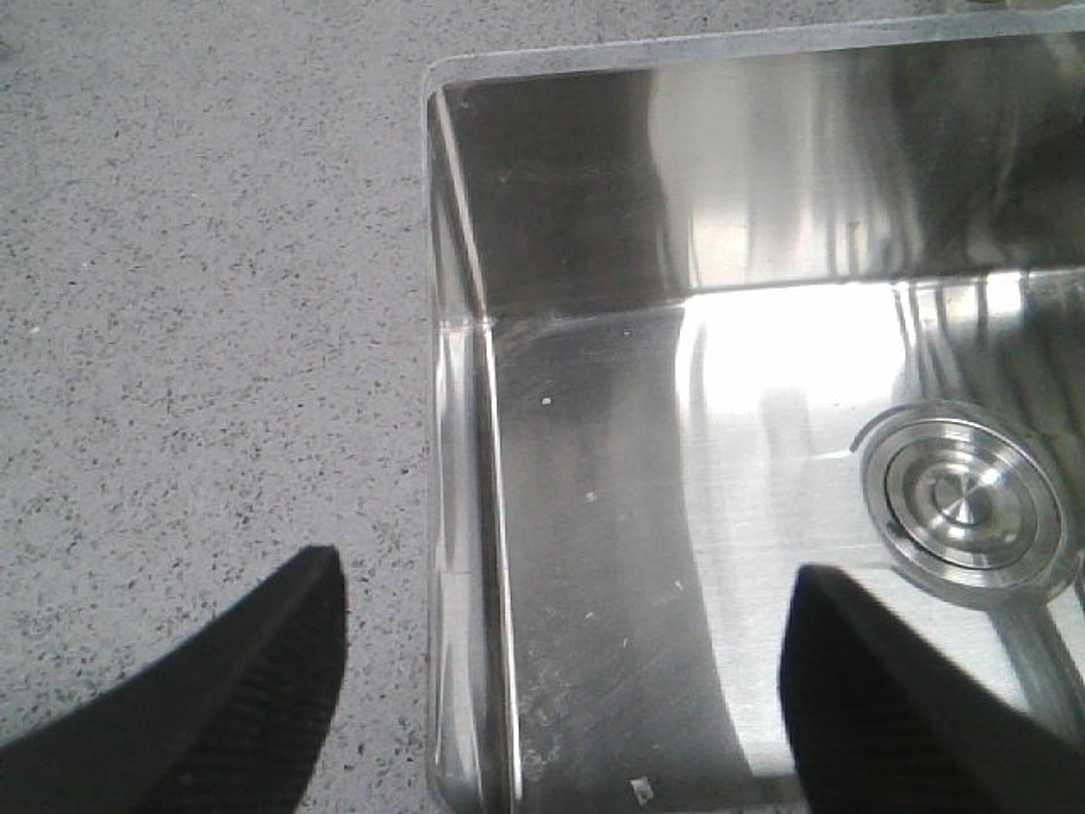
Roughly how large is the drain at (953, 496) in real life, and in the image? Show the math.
Real size ≈ 11.4 cm
Opposite edges: (865, 496), (1058, 496)
Size in the image = 1058 - 865 = 193 px
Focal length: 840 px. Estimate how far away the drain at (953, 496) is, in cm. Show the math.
Depth = focal length * real size / size in the image = 840 * 11.4 / 193 = 49.6 cm
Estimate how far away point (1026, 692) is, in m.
0.446
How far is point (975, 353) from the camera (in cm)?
54.9
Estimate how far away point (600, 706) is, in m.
0.436
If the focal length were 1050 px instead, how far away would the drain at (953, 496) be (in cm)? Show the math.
Depth = focal length * real size / size in the image = 1050 * 11.4 / 193 = 62.0 cm
